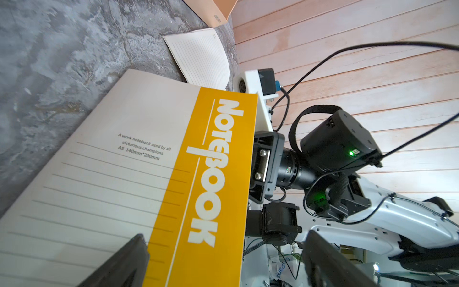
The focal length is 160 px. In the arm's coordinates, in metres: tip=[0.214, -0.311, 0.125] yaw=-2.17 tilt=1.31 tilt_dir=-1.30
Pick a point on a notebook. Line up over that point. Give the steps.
Notebook: pixel (149, 171)
Where the gripper would land: (199, 236)
Error right in the image ≈ -0.009 m
Error up in the image ≈ 0.040 m
Image right, in the arm's axes = (cos(yaw), sin(yaw)) = (cos(-2.17), sin(-2.17)) = (-0.564, -0.826)
Image up, in the arm's axes = (-sin(yaw), cos(yaw)) = (0.826, -0.564)
Move = error right × image right + error up × image up = -0.009 × (-0.564, -0.826) + 0.040 × (0.826, -0.564) = (0.038, -0.015) m
Goal = tip + move = (0.214, -0.311) + (0.038, -0.015) = (0.252, -0.326) m
Distance to move = √(0.038² + (-0.015)²) = 0.041 m
Lined up before the move (within 0.02 m)? 0.041 ≥ 0.02, so no
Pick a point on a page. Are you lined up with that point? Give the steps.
Page: pixel (196, 49)
Where the gripper would land: (199, 236)
Error right in the image ≈ 0.080 m
Error up in the image ≈ 0.273 m
Image right, in the arm's axes = (cos(yaw), sin(yaw)) = (cos(-2.17), sin(-2.17)) = (-0.564, -0.826)
Image up, in the arm's axes = (-sin(yaw), cos(yaw)) = (0.826, -0.564)
Move = error right × image right + error up × image up = 0.080 × (-0.564, -0.826) + 0.273 × (0.826, -0.564) = (0.180, -0.220) m
Goal = tip + move = (0.214, -0.311) + (0.180, -0.220) = (0.394, -0.531) m
Distance to move = √(0.180² + (-0.220)²) = 0.284 m
Lined up (within 0.02 m)? 0.284 ≥ 0.02, so no
